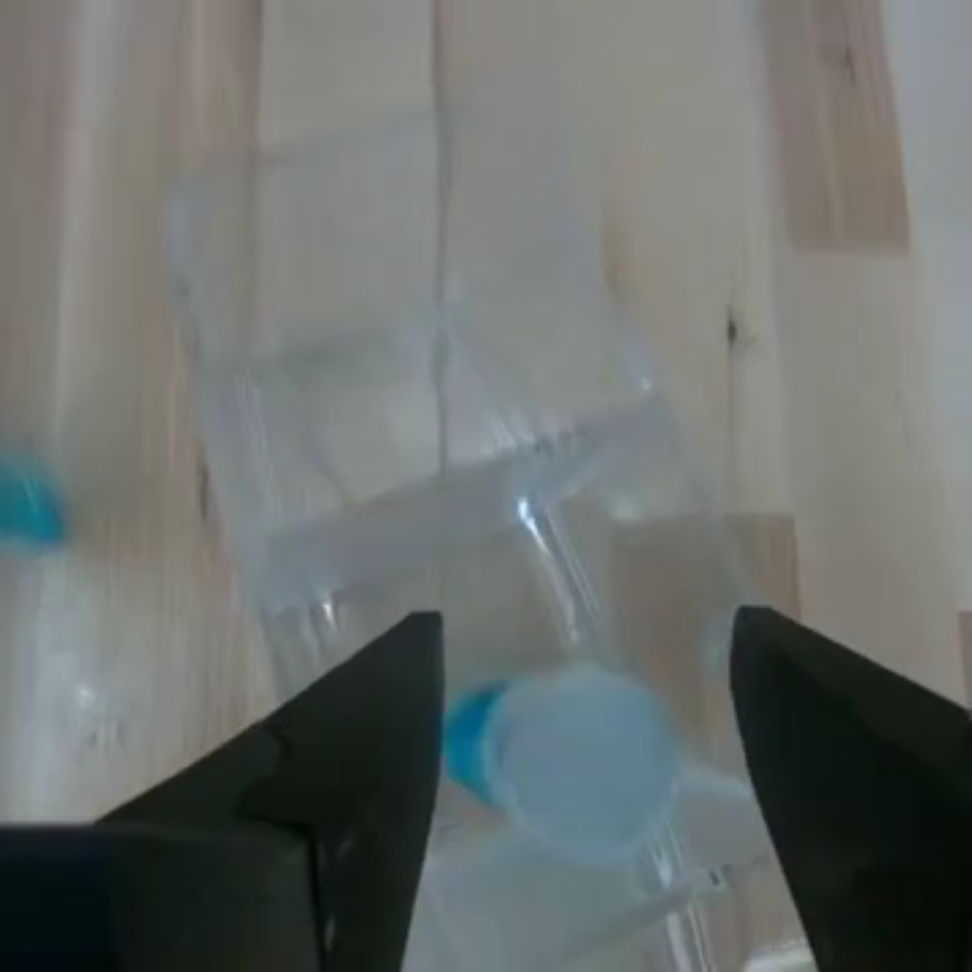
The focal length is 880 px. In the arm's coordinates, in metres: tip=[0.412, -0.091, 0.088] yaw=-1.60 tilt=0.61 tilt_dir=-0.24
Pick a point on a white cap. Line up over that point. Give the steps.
White cap: at (571, 770)
Spot straight below the gripper: (503, 676)
Offset right in the picture ≈ -0.003 m
Offset up in the picture ≈ -0.016 m
Picture right, in the arm's axes = (cos(yaw), sin(yaw)) = (cos(-1.60), sin(-1.60)) = (-0.029, -1.000)
Picture up, in the arm's axes = (-sin(yaw), cos(yaw)) = (1.000, -0.029)
Move = offset right × picture right + offset up × picture up = -0.003 × (-0.029, -1.000) + (-0.016) × (1.000, -0.029) = (-0.016, 0.003) m
New position = tip + move = (0.412, -0.091) + (-0.016, 0.003) = (0.396, -0.088) m
Distance to move = √((-0.016)² + 0.003²) = 0.016 m
Lined up already (within 0.02 m)? 0.016 < 0.02, so yes
